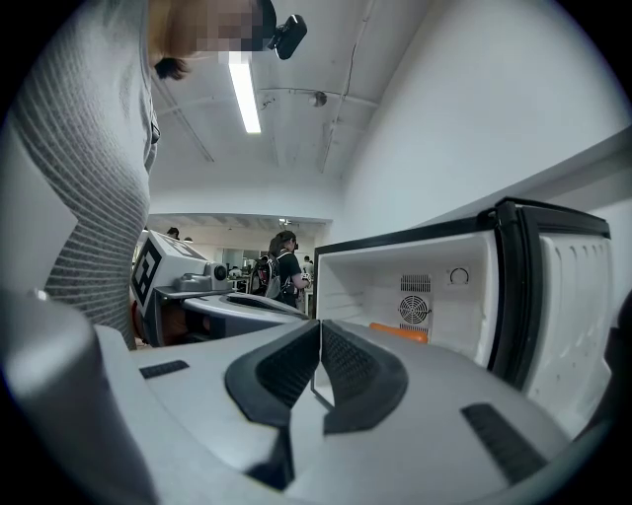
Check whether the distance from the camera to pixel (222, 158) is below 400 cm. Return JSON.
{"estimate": true}
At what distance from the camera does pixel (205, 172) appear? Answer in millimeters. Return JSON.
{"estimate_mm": 2359}
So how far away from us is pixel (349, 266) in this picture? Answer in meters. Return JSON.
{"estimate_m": 0.453}
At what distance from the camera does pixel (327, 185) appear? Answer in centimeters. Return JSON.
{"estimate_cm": 266.4}
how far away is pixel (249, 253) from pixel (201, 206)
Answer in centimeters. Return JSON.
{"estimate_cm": 175.3}
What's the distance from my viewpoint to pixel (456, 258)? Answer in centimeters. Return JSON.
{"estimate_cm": 26.4}
